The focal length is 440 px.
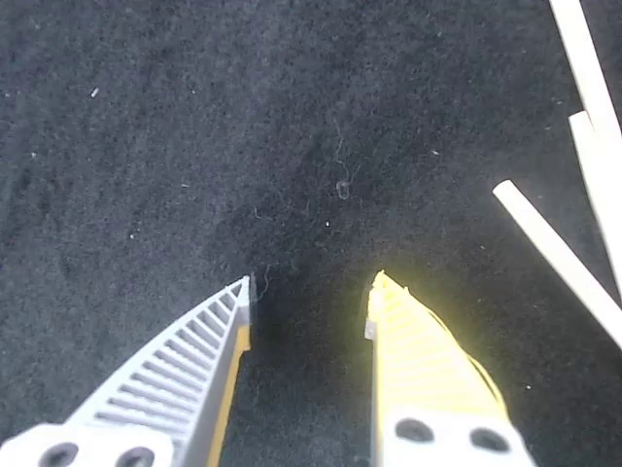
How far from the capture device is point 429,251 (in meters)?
0.134

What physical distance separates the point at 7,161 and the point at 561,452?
19.9 centimetres

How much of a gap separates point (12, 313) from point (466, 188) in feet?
0.500

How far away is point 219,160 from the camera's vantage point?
14.3cm

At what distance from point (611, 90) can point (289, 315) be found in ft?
0.396

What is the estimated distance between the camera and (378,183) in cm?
13.7

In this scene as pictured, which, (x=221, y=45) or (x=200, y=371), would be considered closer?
(x=200, y=371)

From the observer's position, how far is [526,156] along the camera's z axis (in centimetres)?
13.5

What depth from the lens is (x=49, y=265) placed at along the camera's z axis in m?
0.146

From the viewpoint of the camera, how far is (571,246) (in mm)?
131

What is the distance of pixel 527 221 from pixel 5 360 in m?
0.172

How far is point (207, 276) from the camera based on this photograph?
14.0 cm

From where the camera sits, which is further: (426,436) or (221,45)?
(221,45)

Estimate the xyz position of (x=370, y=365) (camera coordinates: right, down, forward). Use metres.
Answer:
(0.018, 0.040, 0.134)

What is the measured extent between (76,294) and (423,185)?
0.117 metres

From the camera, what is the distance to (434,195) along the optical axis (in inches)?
5.32

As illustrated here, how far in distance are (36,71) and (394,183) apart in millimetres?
130

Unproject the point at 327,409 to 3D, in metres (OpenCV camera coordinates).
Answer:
(0.005, 0.054, 0.135)

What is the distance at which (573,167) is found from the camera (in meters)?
0.132

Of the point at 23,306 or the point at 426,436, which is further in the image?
the point at 23,306

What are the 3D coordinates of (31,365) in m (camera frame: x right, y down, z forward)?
(-0.091, 0.043, 0.143)
